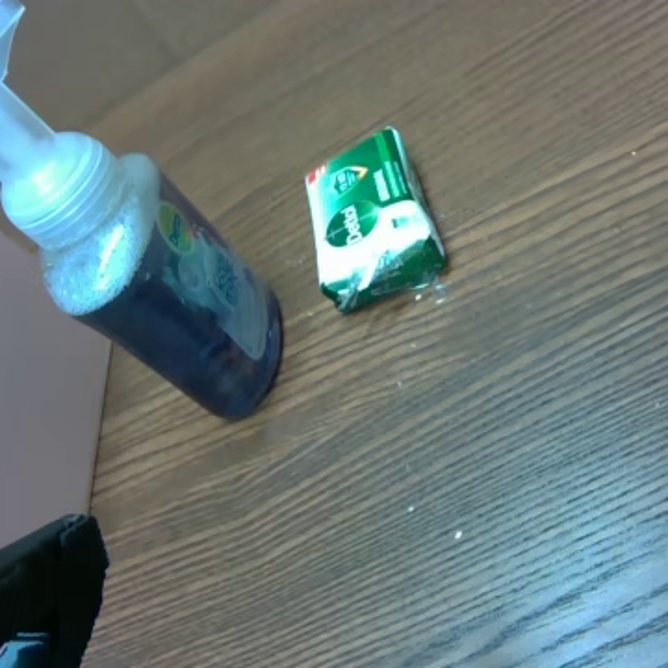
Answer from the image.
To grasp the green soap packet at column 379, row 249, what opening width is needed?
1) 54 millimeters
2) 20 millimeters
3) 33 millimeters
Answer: 1)
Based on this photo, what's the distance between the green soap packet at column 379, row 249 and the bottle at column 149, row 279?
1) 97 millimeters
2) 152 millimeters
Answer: 1)
